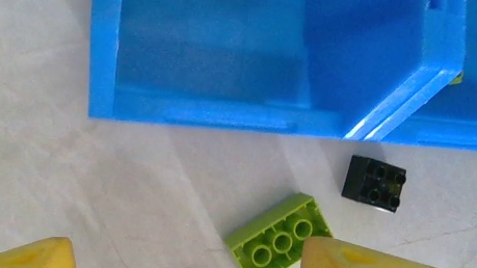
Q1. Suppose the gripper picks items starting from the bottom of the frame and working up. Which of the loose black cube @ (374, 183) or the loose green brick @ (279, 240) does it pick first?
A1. the loose green brick

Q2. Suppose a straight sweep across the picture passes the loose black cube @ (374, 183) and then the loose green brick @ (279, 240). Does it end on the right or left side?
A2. left

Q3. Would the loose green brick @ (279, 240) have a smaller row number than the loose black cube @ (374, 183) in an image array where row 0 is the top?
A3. no

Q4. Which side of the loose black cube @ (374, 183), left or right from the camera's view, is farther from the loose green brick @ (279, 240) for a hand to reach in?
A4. right

